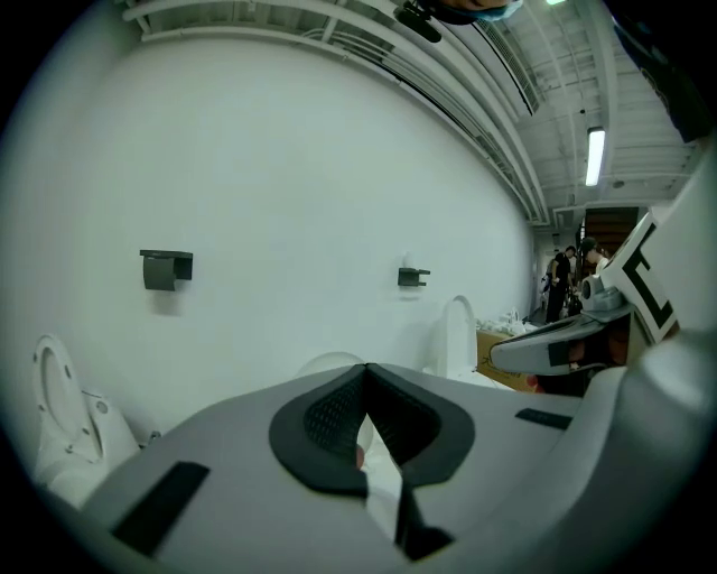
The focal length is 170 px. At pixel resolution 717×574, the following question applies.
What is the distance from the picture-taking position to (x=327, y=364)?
45.5 cm

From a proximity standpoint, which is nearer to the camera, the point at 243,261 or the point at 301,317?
the point at 243,261

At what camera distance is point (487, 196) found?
4.903 feet

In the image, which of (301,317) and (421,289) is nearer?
(301,317)

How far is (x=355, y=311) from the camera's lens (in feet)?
2.654

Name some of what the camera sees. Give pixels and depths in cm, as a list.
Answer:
- raised seat [326, 364]: 45.4 cm

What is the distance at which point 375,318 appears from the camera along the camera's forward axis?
0.869 m

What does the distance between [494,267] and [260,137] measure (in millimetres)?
2238

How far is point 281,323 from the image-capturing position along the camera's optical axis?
0.649 meters

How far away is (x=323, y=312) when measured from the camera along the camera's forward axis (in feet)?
2.398

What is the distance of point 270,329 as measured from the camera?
0.628 metres

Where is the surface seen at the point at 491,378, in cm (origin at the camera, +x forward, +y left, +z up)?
(107.5, -106.1, -76.4)

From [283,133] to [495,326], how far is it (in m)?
1.994

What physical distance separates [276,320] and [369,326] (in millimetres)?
446

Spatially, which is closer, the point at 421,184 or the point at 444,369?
the point at 444,369

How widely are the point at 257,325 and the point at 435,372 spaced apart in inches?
37.89

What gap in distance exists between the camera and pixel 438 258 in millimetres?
1081

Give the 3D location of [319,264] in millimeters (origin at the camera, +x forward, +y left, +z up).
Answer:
(709, 172, 87)
